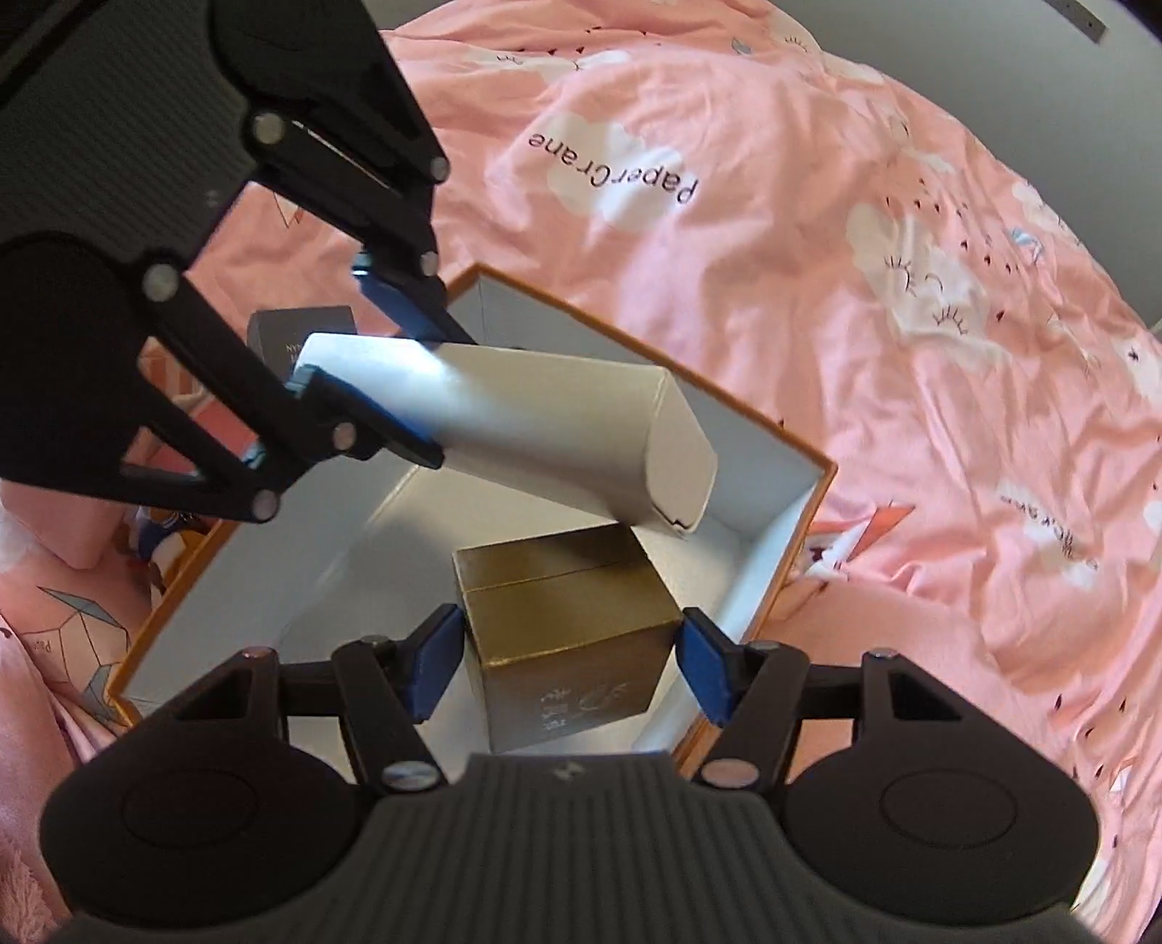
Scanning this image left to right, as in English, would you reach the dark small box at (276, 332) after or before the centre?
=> Before.
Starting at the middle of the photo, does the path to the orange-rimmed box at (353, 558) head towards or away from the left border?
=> Towards.
